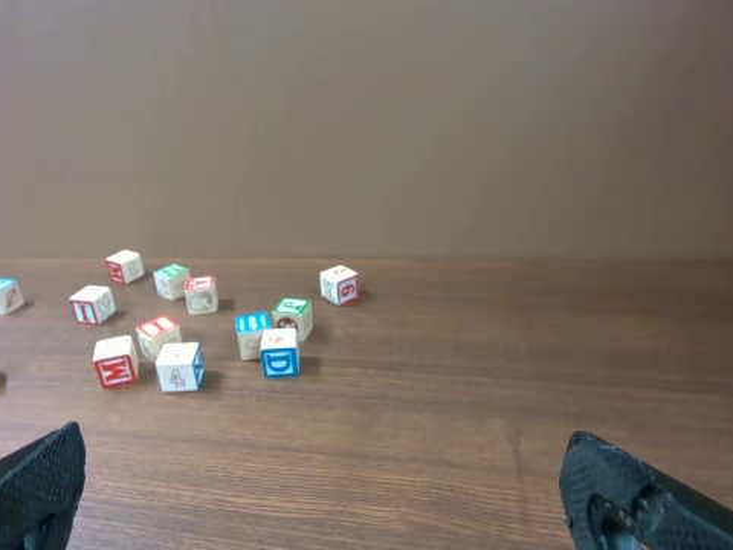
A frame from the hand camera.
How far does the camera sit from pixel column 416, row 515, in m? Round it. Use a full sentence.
Measured from the camera, pixel column 416, row 515 is 0.30 metres away.
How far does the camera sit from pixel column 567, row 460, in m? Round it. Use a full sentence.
Measured from the camera, pixel column 567, row 460 is 0.10 metres away.
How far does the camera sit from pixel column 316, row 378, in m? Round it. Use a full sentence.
Measured from the camera, pixel column 316, row 378 is 0.42 metres away.
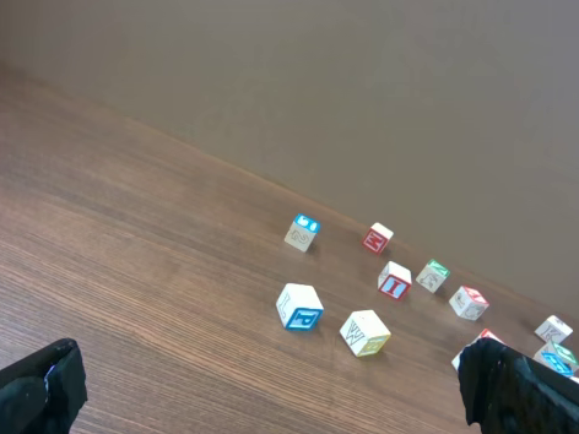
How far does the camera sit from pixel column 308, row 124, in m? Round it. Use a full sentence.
Measured from the camera, pixel column 308, row 124 is 0.58 metres away.
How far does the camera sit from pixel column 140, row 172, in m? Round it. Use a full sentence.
Measured from the camera, pixel column 140, row 172 is 0.49 metres away.
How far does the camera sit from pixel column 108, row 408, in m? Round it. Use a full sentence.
Measured from the camera, pixel column 108, row 408 is 0.24 metres away.
